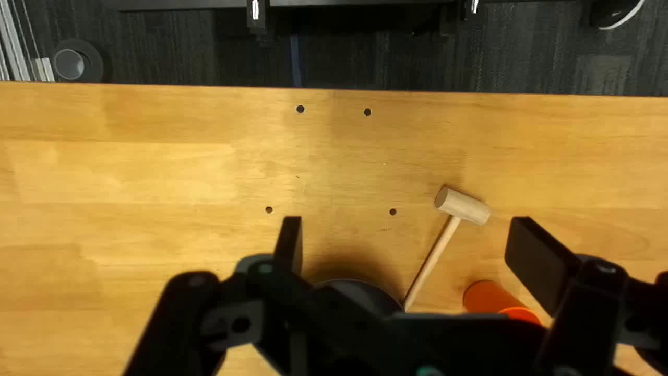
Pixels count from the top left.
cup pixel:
488,299
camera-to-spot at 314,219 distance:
50 cm
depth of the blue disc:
can't see any blue disc
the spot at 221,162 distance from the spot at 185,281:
38 cm
